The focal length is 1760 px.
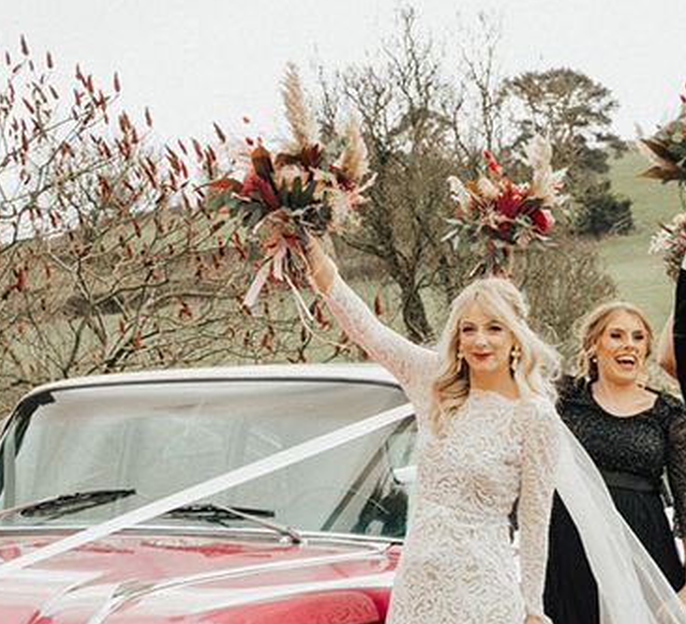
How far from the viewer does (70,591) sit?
489 cm

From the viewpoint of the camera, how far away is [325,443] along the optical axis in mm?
6216

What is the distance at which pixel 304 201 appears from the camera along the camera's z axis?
20.0 feet

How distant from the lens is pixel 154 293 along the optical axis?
13.1 meters

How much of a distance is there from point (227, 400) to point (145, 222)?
6733 mm

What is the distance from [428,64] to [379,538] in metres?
28.4

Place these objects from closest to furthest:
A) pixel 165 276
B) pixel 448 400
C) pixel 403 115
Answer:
1. pixel 448 400
2. pixel 165 276
3. pixel 403 115

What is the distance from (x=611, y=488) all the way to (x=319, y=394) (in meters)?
1.13

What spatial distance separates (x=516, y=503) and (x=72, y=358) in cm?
729

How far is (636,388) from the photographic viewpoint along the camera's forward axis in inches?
259

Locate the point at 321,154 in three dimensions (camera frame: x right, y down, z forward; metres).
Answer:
(-0.08, -0.55, 6.12)

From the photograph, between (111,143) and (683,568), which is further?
(111,143)

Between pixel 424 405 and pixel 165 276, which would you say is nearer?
pixel 424 405

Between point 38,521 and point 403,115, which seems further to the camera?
point 403,115

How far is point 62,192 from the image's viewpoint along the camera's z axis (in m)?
13.0

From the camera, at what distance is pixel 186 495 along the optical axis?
605cm

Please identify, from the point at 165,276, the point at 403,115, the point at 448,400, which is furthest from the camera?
the point at 403,115

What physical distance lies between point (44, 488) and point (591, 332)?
210cm

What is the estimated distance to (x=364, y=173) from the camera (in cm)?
634

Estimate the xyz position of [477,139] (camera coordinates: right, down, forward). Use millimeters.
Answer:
(2483, -3197, 32808)

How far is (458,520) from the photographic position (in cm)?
569

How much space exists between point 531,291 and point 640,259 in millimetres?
28747

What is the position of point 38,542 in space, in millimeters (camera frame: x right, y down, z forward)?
(-1021, 772, 5873)
